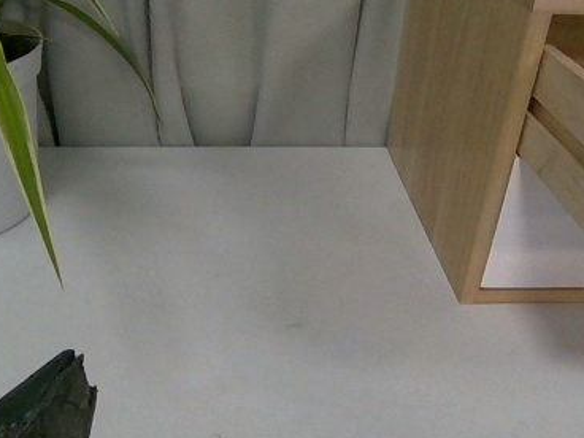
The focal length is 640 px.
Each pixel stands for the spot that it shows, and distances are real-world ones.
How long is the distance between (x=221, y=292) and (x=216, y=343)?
0.06 metres

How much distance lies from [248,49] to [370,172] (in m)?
0.16

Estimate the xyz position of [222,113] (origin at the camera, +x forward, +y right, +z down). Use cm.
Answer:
(62.8, -6.8, -10.3)

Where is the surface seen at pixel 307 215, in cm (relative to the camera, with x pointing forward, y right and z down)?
(54.7, 1.3, -0.3)

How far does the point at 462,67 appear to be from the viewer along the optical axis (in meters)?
0.44

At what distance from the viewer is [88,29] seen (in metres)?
0.56

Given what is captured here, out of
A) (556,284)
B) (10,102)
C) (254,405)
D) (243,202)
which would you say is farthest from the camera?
(243,202)

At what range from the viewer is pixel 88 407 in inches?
3.79

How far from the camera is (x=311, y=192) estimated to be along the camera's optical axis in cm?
58.3

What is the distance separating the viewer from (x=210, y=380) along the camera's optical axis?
0.37 meters

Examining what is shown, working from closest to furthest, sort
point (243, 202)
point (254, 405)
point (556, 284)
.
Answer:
point (254, 405), point (556, 284), point (243, 202)

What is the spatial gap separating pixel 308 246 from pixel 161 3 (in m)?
0.24

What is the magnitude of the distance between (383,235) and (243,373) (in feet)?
0.64

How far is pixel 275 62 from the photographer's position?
594mm

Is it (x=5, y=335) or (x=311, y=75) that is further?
(x=311, y=75)

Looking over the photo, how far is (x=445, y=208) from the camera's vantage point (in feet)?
1.56

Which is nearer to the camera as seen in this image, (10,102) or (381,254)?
(10,102)

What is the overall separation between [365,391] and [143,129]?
1.230 feet

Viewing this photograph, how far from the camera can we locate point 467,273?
1.411ft

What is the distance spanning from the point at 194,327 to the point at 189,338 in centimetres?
1.2

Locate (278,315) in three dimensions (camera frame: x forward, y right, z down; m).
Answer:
(0.427, -0.009, 0.065)

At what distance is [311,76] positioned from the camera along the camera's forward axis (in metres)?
0.61

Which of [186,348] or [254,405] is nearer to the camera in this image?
[254,405]
